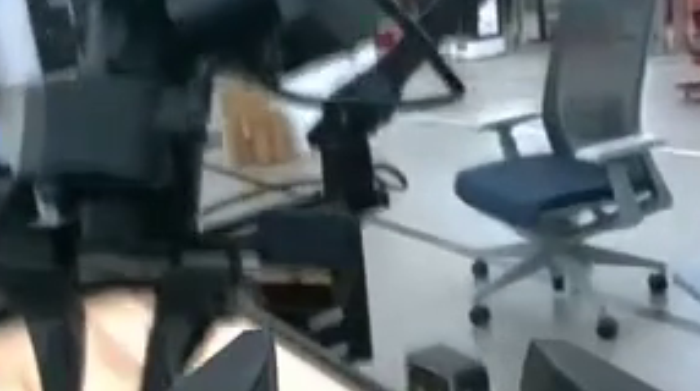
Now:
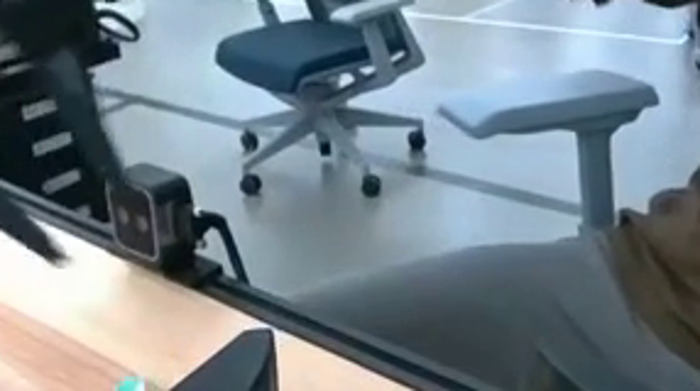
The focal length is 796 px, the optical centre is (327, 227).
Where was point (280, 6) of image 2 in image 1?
[520, 138]
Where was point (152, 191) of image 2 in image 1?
[453, 378]
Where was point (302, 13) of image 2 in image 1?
[543, 147]
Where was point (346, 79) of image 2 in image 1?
[587, 217]
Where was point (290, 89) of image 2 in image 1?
[527, 223]
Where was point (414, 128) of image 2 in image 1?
[656, 270]
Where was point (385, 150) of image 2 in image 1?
[623, 290]
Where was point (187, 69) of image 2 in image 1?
[423, 195]
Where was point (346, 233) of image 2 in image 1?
hidden
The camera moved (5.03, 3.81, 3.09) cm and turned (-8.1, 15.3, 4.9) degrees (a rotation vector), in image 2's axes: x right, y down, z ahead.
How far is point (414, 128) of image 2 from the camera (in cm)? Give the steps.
Match in image 1: (656, 270)
Lens distortion: small
With the camera's turn undone = (656, 270) rotated by (8.1, -15.3, -4.9) degrees = (425, 140)
Disparity in y = 140 − 128 = 12 px
Pixels from centre = 140 − 227 = -87 px
Depth = (focal length × move down − pixels from centre × move ahead) / disparity = (796 × 3.81 − (-87) × 3.09) / 12 = (3032.76 − (-268.83)) / 12 = 3301.59 / 12 = 275.1 cm
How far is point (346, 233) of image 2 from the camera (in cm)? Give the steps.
Match in image 1: hidden, so can't triangulate
Depth ≈ 223.4 cm
